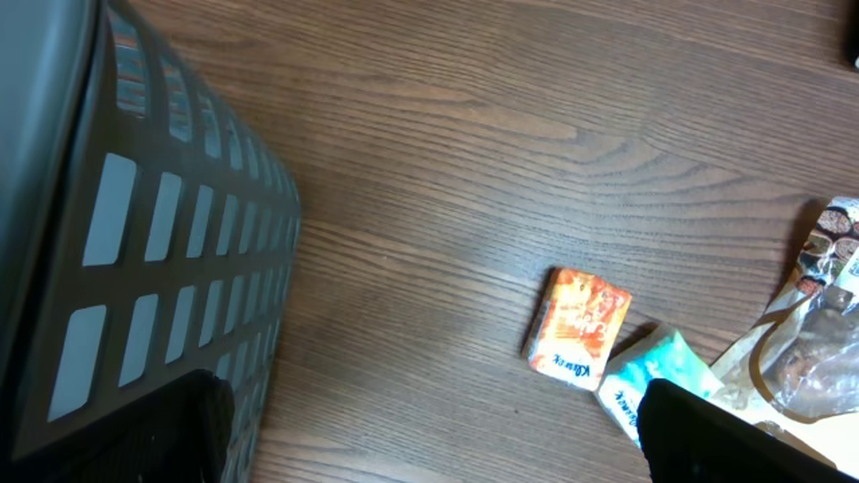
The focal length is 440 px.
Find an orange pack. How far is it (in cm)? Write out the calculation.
Pixel: (585, 306)
Edges: (556, 377), (595, 277)
Apparent size = √((595 − 556)² + (377 − 277)²) = 107 px
Actual size ≈ 7.6 cm
Distance = focal length × actual size / apparent size = 440 × 7.6 / 107 = 31.3 cm
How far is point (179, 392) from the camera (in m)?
0.082
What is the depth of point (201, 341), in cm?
17.4
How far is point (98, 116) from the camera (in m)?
0.094
